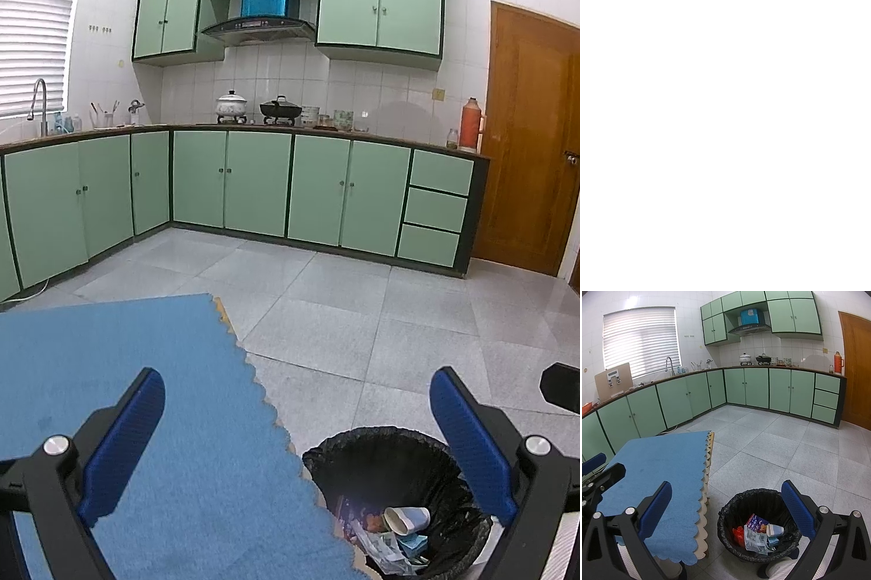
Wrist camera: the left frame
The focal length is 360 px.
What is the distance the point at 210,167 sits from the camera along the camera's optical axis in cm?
237.0

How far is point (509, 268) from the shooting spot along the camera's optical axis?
239.2 centimetres

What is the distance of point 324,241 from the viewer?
232.3 centimetres

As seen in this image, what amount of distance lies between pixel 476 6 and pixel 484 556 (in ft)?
10.236

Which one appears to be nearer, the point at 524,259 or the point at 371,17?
the point at 371,17

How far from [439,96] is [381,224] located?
112.0 cm

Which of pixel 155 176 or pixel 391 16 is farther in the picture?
pixel 155 176

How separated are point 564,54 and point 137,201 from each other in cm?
338.4

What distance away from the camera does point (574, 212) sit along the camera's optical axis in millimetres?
2131

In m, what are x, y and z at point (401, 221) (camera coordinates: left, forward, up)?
(-0.687, 2.102, 0.417)

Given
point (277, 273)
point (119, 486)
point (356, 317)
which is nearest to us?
point (119, 486)

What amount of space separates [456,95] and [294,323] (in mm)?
2030

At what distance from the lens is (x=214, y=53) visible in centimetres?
236.9

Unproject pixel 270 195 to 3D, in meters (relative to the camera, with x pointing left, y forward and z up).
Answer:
(0.129, 2.314, 0.623)

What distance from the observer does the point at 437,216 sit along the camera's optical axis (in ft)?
6.602

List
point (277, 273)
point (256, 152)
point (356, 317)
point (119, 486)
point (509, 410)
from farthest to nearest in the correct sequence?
1. point (256, 152)
2. point (277, 273)
3. point (356, 317)
4. point (509, 410)
5. point (119, 486)

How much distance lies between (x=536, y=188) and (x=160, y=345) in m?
2.801

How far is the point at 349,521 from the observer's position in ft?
2.011

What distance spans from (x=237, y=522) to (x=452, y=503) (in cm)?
48.0

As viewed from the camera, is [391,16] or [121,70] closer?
[391,16]

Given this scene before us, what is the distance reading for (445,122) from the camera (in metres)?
2.234

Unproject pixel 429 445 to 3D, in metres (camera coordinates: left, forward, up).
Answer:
(-0.264, 0.603, -0.300)

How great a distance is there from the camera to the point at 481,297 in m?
1.911
